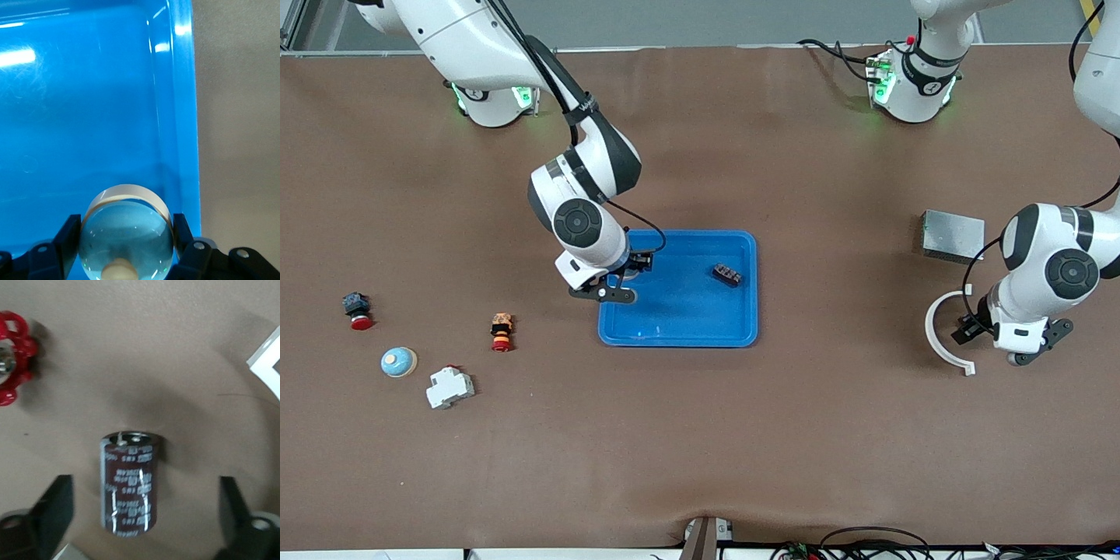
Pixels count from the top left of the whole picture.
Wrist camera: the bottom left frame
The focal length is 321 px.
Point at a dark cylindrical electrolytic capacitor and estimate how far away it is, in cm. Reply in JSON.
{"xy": [131, 483], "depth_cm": 15.7}
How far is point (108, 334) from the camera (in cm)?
17.3
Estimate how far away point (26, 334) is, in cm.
16.2
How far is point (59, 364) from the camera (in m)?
0.179
